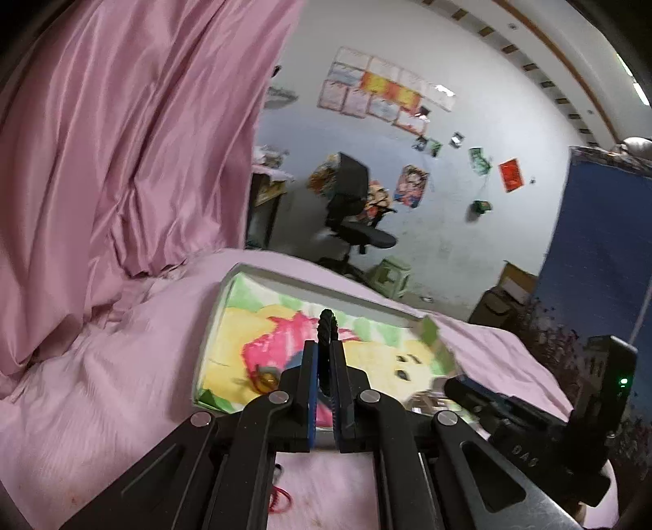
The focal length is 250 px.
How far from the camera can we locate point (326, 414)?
20.6 cm

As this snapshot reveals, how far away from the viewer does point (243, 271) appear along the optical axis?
352 mm

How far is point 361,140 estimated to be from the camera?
1819 millimetres

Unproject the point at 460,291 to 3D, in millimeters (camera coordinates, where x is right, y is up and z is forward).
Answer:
(1478, -81, 2381)

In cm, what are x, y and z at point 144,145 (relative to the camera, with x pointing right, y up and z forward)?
(-51.2, 39.7, 50.5)

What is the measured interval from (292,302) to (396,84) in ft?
7.39

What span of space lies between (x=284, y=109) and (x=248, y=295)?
199.1 centimetres

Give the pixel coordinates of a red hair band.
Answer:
(281, 499)

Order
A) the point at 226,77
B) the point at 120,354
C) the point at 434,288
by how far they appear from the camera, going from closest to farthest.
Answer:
the point at 120,354
the point at 226,77
the point at 434,288

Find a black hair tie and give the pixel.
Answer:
(327, 326)

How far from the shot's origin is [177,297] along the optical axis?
28.8 cm

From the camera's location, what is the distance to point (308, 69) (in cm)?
153.4

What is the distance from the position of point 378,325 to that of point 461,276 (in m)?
2.34

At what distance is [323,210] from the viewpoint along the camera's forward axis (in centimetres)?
204.6

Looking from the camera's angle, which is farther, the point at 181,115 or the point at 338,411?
the point at 181,115

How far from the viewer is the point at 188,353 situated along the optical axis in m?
0.21

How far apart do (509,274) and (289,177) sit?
1.72m

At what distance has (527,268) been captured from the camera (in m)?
2.31
